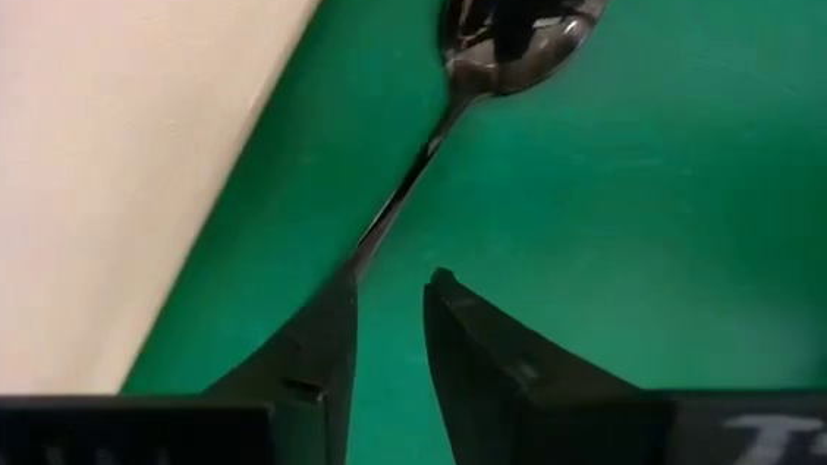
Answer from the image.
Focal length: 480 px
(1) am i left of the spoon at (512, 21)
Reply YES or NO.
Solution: YES
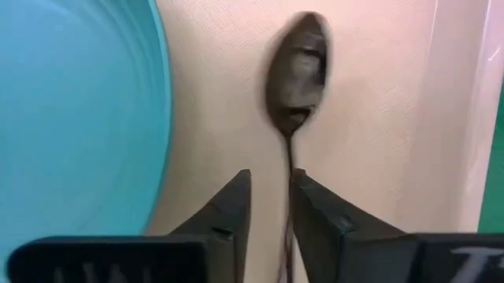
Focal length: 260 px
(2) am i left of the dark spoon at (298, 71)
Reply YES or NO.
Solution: YES
